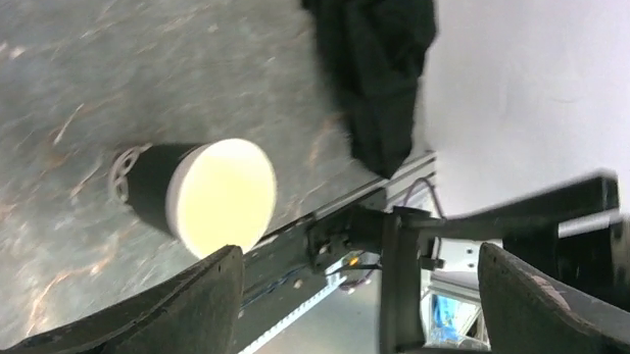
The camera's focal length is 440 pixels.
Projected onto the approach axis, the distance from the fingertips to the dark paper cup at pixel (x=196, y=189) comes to 11.0 centimetres.
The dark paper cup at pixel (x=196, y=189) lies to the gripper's left.
